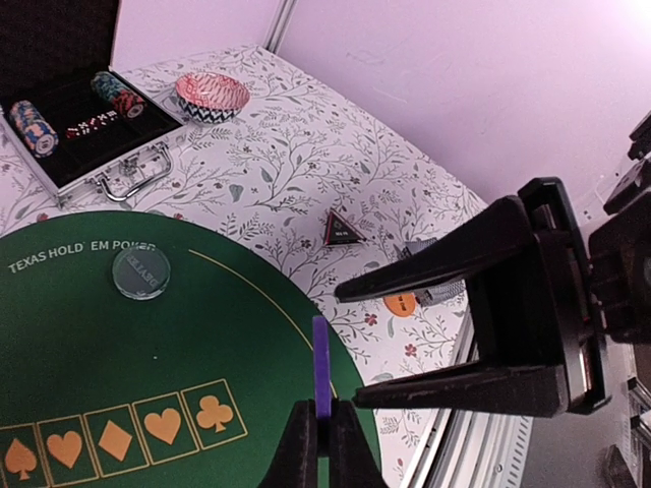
[INFO] point (378, 390) distance to camera: 12.0cm
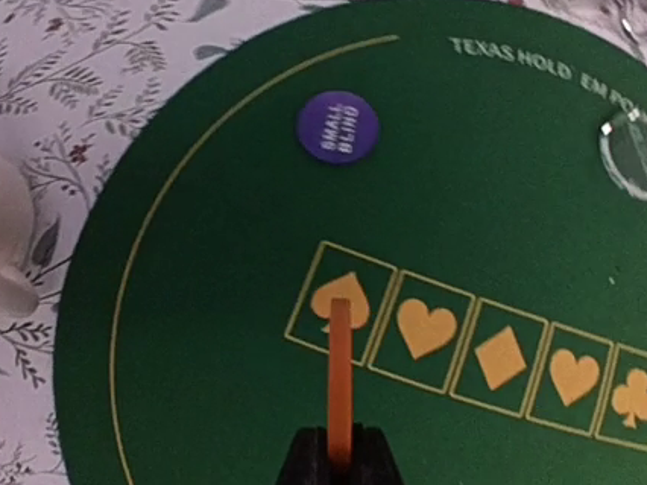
[INFO] point (11, 201) distance to camera: 25.2cm
